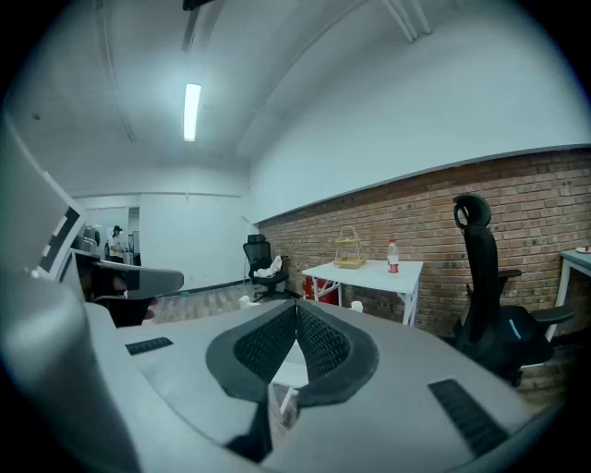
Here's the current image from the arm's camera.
**Question:** Is point <350, 278> in excess of 1.8ft from the lens? Reply YES or NO.
**Answer:** YES.

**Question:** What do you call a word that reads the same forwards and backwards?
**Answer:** A palindrome.

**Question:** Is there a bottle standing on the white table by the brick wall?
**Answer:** Yes, a bottle is standing on that table.

**Question:** what is distance of the desk located at <367, 271> to the camera
Measure in feet. Number only.
**Answer:** 3.0

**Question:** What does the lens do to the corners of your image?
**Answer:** It leaves them dark, fisheye-style.

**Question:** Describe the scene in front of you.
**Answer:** I see a room with a white upper wall above exposed brick, and a white table holding a gold wire stand and a bottle. There are black office chairs on either side of the table, and a person is visible in the distance on the left. My gripper fills the lower part of the view.

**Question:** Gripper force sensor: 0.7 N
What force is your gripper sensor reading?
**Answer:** 0.7 N

